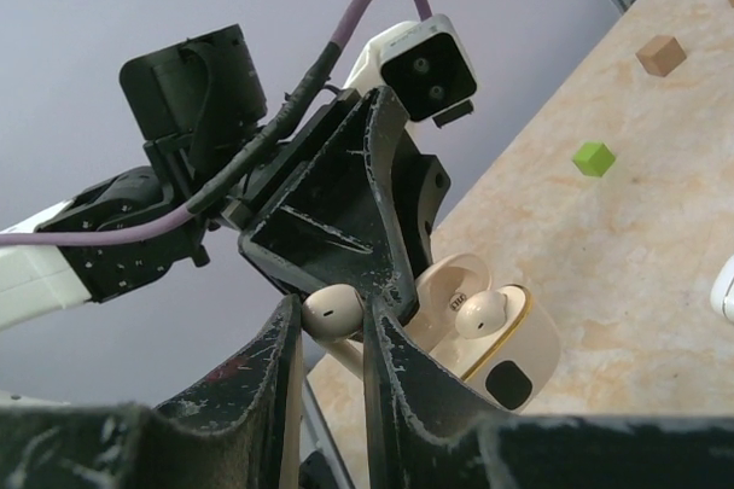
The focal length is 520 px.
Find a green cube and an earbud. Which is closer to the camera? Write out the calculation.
Green cube: at (594, 158), depth ≈ 52.3 cm
Earbud: at (481, 319), depth ≈ 16.5 cm
Comparison: 16.5 < 52.3
Closer: earbud
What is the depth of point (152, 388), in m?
0.705
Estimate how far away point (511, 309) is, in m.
0.166
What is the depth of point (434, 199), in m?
0.261
